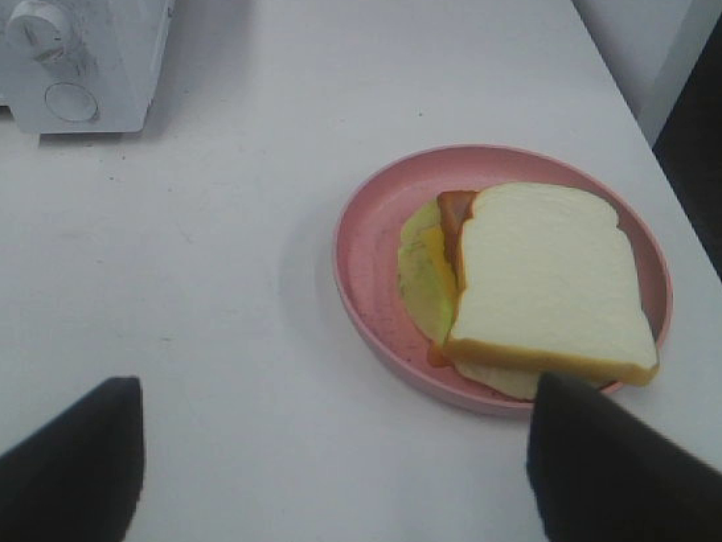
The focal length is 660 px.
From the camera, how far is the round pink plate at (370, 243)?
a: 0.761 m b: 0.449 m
b
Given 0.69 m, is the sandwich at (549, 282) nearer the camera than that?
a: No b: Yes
b
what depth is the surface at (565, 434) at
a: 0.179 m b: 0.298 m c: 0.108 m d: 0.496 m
c
